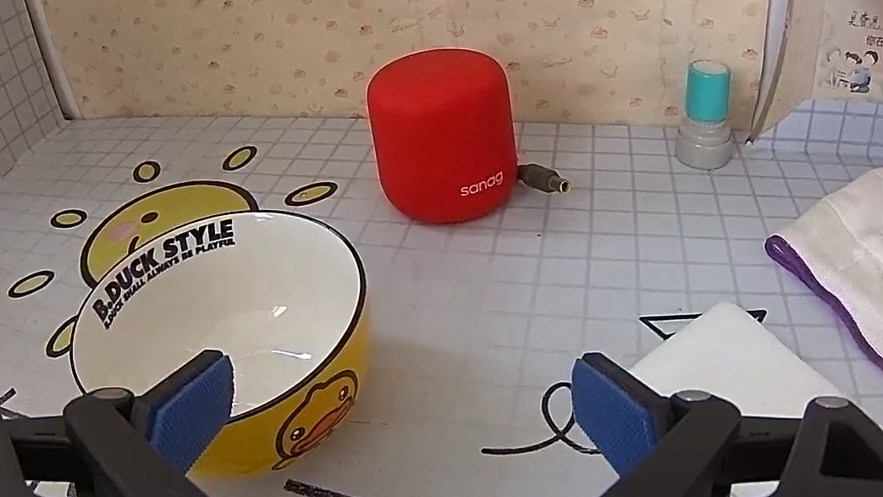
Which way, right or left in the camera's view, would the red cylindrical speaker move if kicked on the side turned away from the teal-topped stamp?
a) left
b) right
b) right
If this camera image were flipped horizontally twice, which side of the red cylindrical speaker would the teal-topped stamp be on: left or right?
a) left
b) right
b) right
